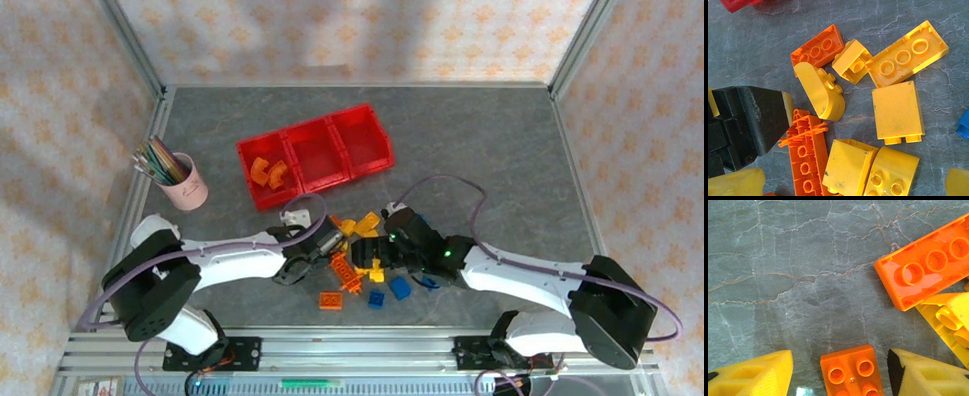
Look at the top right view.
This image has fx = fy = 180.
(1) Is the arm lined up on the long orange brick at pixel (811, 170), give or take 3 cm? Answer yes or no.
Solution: no
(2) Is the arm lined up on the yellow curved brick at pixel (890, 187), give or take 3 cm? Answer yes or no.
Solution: no
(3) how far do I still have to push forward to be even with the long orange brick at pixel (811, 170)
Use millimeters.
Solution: Around 56 mm to go.
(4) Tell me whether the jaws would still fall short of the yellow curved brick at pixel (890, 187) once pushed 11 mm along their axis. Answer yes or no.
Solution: yes
